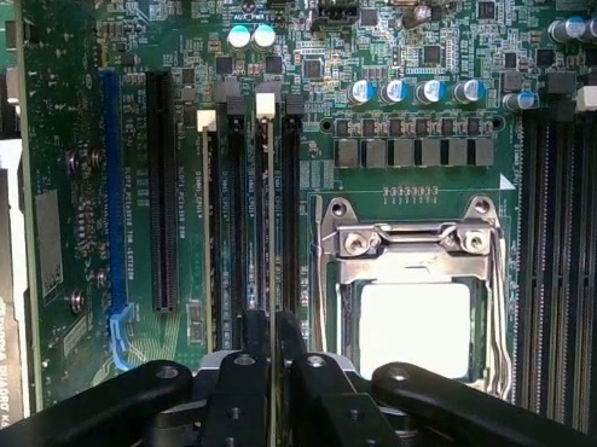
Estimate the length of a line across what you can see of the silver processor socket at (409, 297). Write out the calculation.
Actual size ≈ 7.4 cm
Endpoints: (317, 298), (505, 297)
Size in pixels = √((505 - 317)² + (298 - 297)²) = 188 px
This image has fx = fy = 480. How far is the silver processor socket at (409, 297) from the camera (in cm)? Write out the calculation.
Distance from the camera = focal length · actual size / size in pixels = 480 · 7.4 / 188 = 18.9 cm
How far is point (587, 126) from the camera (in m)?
0.18
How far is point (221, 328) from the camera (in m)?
0.18
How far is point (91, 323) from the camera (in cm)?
15.3
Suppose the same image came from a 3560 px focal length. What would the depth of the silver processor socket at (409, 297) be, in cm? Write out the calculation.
Distance from the camera = focal length · actual size / size in pixels = 3560 · 7.4 / 188 = 140.1 cm
